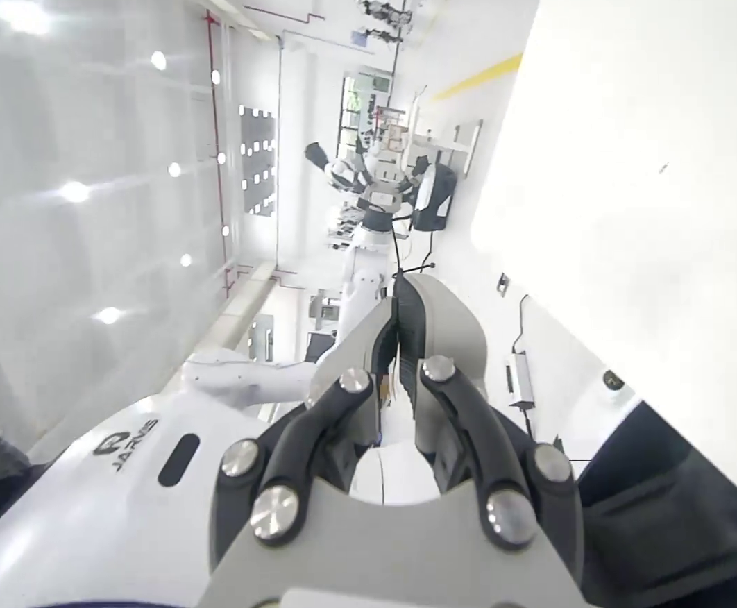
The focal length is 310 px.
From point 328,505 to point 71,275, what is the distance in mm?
6346

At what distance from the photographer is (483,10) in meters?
2.740

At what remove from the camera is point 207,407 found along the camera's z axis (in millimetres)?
490

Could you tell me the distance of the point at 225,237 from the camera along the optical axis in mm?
7656

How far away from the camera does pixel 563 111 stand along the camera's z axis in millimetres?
458

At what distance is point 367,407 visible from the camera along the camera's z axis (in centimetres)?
8.6

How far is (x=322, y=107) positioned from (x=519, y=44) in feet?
17.820

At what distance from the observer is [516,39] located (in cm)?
206.1

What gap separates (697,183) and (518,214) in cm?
30.5

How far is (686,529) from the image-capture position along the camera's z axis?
1.685 feet

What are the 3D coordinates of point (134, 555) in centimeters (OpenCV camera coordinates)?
(-23.0, 25.0, 34.1)

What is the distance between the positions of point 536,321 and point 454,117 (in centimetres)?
272.7

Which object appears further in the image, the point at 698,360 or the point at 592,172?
the point at 592,172

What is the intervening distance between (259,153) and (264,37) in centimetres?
213.3

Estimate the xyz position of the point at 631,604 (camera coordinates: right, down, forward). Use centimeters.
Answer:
(46.0, 52.4, 51.5)

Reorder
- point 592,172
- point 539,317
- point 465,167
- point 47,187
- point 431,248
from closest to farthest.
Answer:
point 592,172
point 539,317
point 465,167
point 431,248
point 47,187

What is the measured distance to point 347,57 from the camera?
615.5 cm

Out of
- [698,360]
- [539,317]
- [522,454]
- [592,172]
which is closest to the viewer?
[522,454]

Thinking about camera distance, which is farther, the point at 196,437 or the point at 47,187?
the point at 47,187

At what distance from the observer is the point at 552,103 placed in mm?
487

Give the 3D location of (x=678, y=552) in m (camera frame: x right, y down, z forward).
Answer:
(0.543, 0.435, 0.506)

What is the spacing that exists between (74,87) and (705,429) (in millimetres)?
6692

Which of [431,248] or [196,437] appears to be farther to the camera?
[431,248]
